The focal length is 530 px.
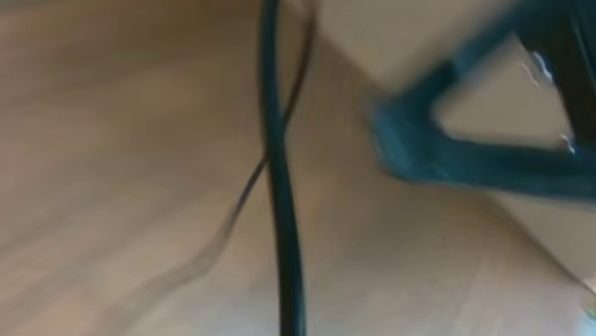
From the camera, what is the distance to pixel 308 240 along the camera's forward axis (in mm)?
591

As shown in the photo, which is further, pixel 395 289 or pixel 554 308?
pixel 554 308

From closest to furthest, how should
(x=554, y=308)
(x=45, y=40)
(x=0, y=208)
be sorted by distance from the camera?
(x=0, y=208) → (x=45, y=40) → (x=554, y=308)

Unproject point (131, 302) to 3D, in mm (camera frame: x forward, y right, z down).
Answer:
(448, -143, 116)

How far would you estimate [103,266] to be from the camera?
0.455 m

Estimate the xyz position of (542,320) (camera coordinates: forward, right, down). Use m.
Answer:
(0.719, 0.340, 0.211)

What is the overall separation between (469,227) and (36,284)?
0.569 metres

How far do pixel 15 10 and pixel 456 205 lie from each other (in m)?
0.609

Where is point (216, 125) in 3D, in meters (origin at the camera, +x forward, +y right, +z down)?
(0.627, -0.094, -0.048)

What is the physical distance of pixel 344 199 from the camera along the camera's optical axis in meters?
0.661

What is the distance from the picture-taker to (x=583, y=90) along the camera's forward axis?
0.419 feet

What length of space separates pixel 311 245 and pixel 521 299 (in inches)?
13.22

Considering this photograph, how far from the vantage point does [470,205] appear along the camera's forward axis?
0.794 metres

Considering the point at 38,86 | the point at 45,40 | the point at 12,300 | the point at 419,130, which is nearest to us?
the point at 419,130

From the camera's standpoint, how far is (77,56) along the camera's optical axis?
58.5 centimetres

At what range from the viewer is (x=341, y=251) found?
0.606 m

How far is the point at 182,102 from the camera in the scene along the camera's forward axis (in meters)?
0.622

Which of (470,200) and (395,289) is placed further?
(470,200)

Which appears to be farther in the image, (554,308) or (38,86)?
(554,308)

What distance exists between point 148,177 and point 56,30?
0.670 feet

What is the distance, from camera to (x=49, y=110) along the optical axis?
0.525 meters

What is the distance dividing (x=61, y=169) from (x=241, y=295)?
206mm

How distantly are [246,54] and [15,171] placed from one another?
0.357 m
